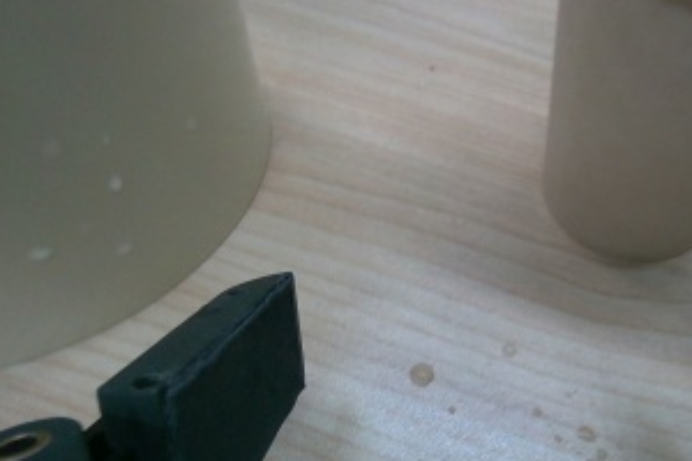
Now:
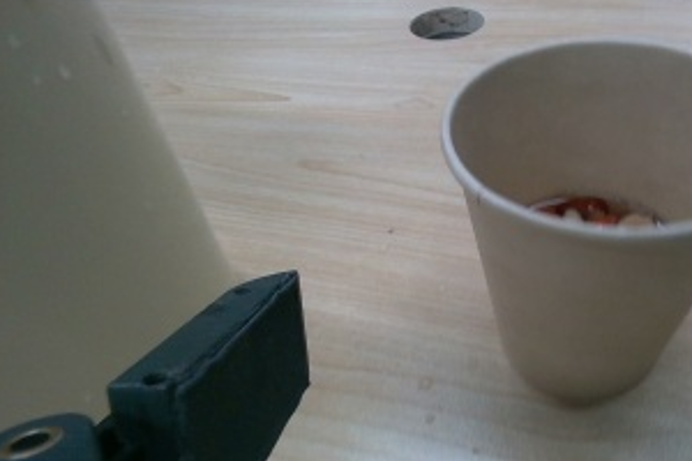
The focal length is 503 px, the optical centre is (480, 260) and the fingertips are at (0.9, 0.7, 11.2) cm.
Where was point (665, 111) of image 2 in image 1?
out of view
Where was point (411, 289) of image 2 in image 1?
[451, 128]
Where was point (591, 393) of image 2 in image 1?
[637, 252]
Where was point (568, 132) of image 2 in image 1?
out of view
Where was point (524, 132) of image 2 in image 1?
out of view
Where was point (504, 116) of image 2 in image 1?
out of view
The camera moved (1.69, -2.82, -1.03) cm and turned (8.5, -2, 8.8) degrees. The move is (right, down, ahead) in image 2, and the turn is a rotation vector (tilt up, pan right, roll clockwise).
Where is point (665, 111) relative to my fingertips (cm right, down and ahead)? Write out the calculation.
In image 1: out of view, so can't triangulate
Estimated depth ≈ 14.4 cm
Right of the camera = (x - centre x) * depth / focal length = (665 - 480) * 14.4 / 503 = 5.3 cm
Down from the camera = (y - centre y) * depth / focal length = (111 - 260) * 14.4 / 503 = -4.3 cm
From the fingertips = (right, down, depth) - fingertips = (5.3, -4.3, 14.4) - (0.9, 0.7, 11.2) = (4.4, -5.0, 3.2) cm
Between the fingers? no
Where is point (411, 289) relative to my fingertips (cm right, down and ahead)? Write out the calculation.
In image 1: (451, 128)
Lens distortion: small
Without the rotation = (451, 128) rotated by (-8.5, 2, -8.8) degrees = (455, 210)
Disparity in y = 210 - 289 = -79 px
Pixels from centre = 210 - 260 = -50 px
Depth = (focal length * move down - pixels from centre * move ahead) / disparity = (503 * (-2.82) - (-50) * (-1.03)) / (-79) = (-1418.46 - 51.5) / (-79) = -1469.96 / (-79) = 18.6 cm
Right of the camera = (x - centre x) * depth / focal length = (411 - 480) * 18.6 / 503 = -2.6 cm
Down from the camera = (y - centre y) * depth / focal length = (289 - 260) * 18.6 / 503 = 1.1 cm
From the fingertips = (right, down, depth) - fingertips = (-2.6, 1.1, 18.6) - (0.9, 0.7, 11.2) = (-3.5, 0.4, 7.4) cm
Between the fingers? no
